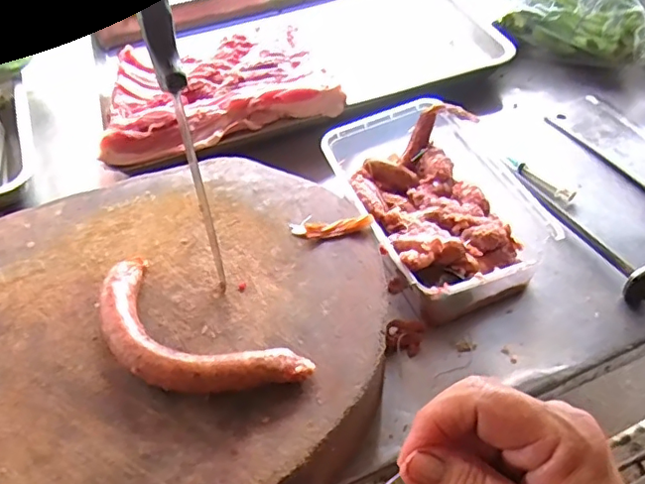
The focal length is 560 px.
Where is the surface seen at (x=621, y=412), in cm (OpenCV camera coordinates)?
(69.3, 39.4, 130.1)

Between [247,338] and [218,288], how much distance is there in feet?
0.209

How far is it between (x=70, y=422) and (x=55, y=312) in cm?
10.9

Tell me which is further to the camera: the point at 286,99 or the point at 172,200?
the point at 286,99

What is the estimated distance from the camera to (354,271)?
0.501 meters

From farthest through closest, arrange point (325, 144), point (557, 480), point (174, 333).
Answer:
point (325, 144) → point (174, 333) → point (557, 480)

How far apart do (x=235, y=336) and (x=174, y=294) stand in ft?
0.243

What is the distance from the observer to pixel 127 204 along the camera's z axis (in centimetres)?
57.9

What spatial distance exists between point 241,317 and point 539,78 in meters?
0.573

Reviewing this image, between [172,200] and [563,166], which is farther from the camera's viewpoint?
[563,166]

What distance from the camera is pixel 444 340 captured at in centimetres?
55.1

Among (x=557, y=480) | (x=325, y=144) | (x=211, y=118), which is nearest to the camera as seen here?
(x=557, y=480)

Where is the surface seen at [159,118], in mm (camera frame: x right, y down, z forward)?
(-196, -148, 673)

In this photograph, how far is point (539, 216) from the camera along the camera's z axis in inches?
23.95

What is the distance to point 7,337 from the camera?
476 mm

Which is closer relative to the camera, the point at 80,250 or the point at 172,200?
the point at 80,250

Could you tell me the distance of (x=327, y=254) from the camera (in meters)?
0.517

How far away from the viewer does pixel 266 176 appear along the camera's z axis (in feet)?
1.957

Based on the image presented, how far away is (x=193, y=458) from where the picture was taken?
395 mm

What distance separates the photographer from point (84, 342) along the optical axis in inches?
18.37

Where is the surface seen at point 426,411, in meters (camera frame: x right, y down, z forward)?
(0.044, 0.072, 0.239)

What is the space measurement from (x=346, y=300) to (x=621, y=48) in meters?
0.577

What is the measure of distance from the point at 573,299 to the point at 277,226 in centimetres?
30.7
